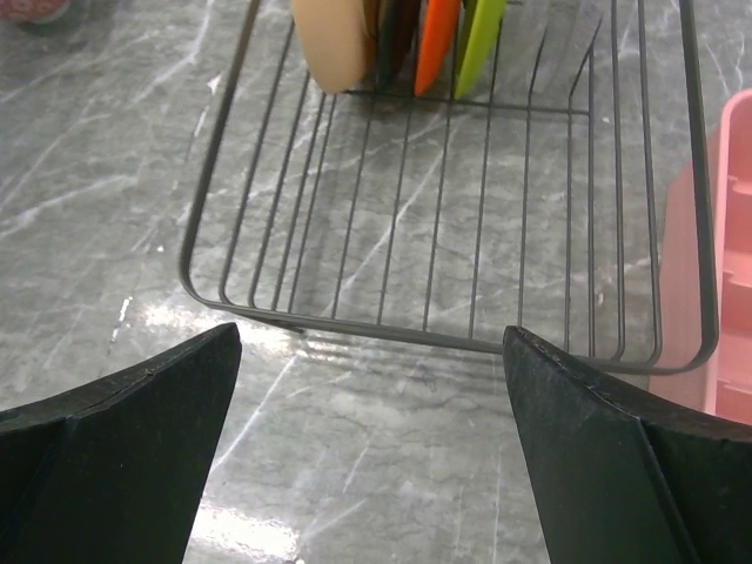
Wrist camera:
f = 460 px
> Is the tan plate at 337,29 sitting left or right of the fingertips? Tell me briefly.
Left, judging by the image.
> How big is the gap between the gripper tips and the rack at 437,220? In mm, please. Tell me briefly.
211 mm, roughly.
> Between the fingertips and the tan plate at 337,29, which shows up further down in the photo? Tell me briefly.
In the photo, the fingertips appear further down.
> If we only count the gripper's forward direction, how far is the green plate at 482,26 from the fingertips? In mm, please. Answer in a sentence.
I'd say 217 mm.
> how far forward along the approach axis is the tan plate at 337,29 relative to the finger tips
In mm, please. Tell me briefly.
About 206 mm.
